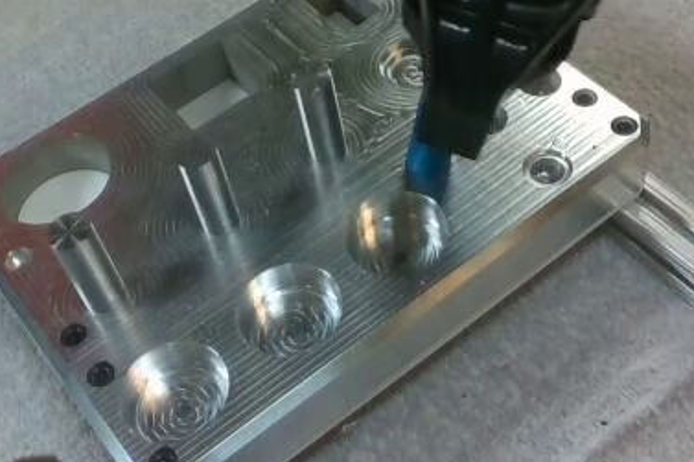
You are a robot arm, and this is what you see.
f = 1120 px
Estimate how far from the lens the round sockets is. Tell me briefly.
41.4 centimeters from the camera.

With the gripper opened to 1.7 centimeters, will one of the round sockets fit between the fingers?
no

